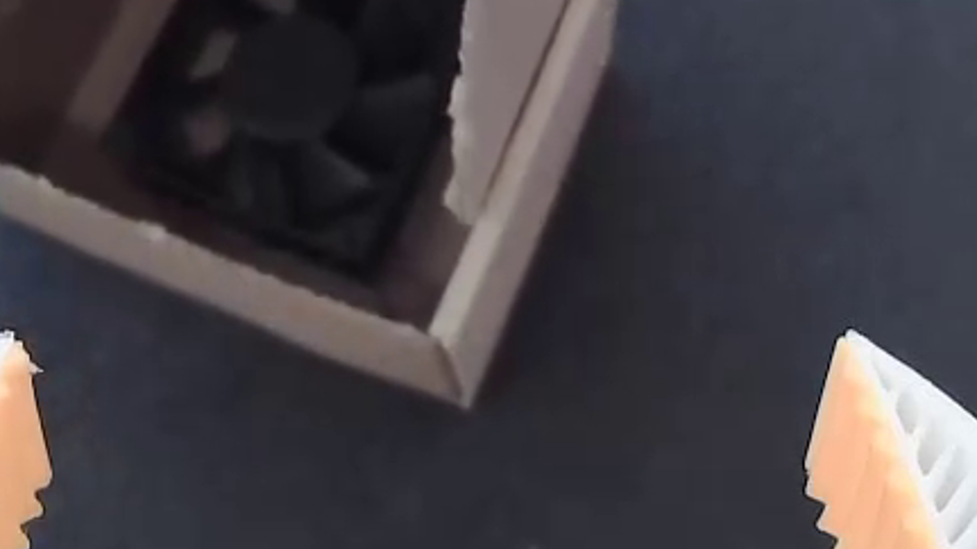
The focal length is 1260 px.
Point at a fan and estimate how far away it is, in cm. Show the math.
Location: (284, 107)
Edge pixels: (170, 18), (434, 142)
Apparent size = √((434 - 170)² + (142 - 18)²) = 292 px
Real size ≈ 9.5 cm
Distance from the camera = focal length · real size / apparent size = 1260 · 9.5 / 292 = 41.0 cm
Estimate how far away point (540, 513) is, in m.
0.359
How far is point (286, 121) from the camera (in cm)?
37.6
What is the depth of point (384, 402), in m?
0.376
